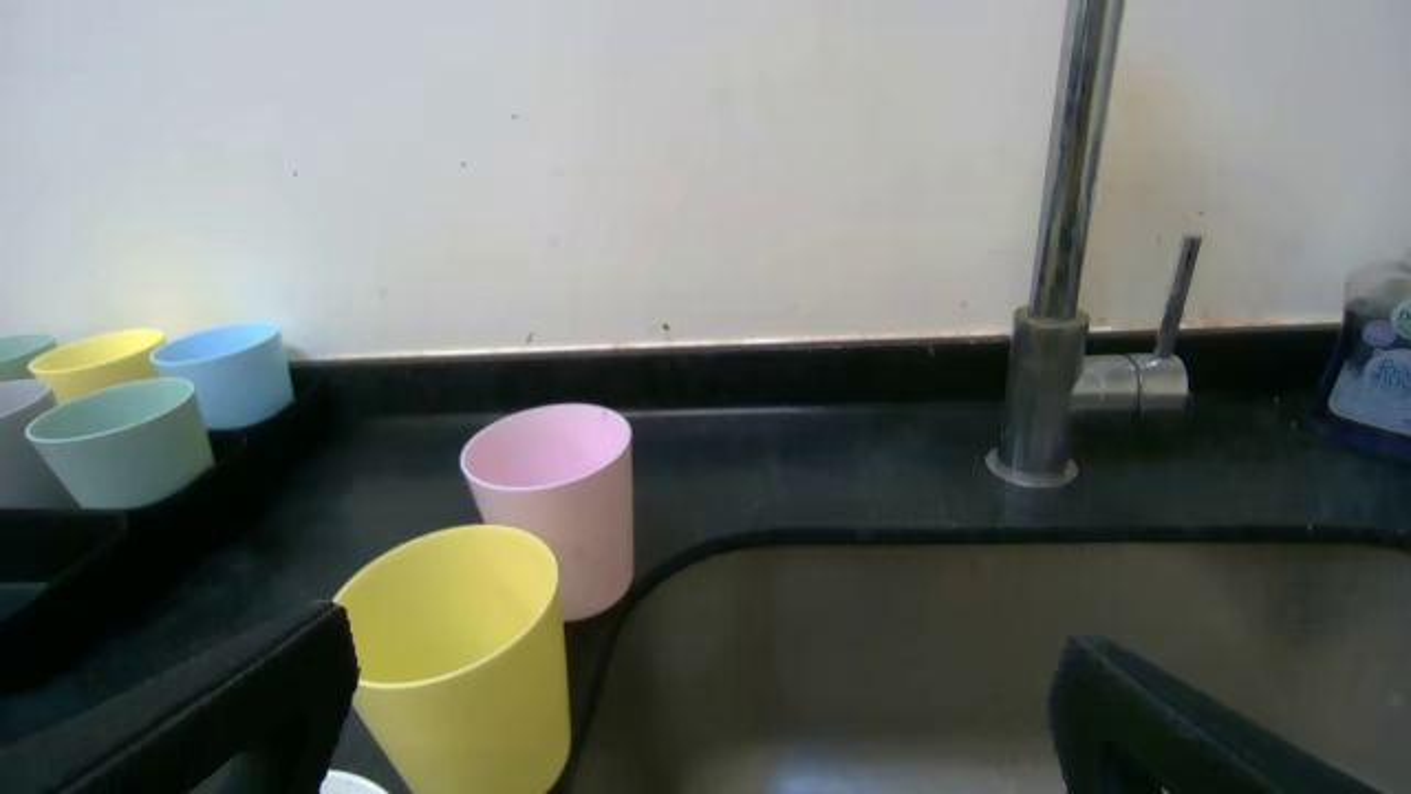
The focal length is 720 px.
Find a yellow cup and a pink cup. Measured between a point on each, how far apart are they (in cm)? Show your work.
Yellow cup: at (453, 607), depth ~ 26.8 cm
Pink cup: at (545, 462), depth ~ 35.1 cm
Gap across the image ~ 5.1 cm
Depth gap = 35.1 - 26.8 = 8.3 cm
Distance = sqrt(gap across the image**2 + depth gap**2) = sqrt(5.1**2 + 8.3**2) = 9.7 cm
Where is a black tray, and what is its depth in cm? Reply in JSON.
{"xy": [91, 561], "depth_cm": 34.5}
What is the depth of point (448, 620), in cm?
26.8
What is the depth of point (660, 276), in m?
0.486
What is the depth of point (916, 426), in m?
0.465
